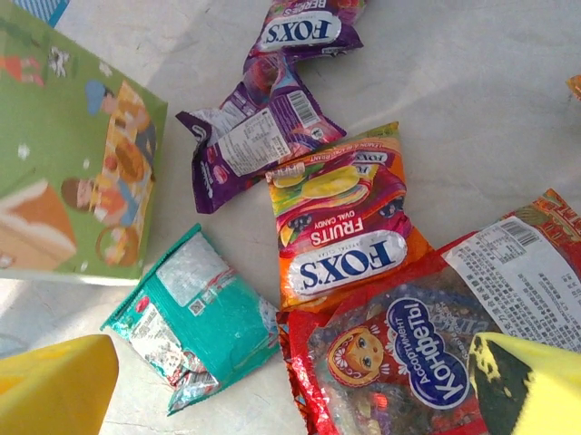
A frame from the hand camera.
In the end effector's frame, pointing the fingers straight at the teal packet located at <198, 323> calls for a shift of 7.7 cm left and 14.2 cm down.
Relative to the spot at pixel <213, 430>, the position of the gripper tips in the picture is higher.
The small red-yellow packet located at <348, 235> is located 19.3 cm from the end effector's fingertips.
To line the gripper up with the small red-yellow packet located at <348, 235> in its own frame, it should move 4.6 cm right and 6.2 cm down.
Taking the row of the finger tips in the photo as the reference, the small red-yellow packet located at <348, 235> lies above it.
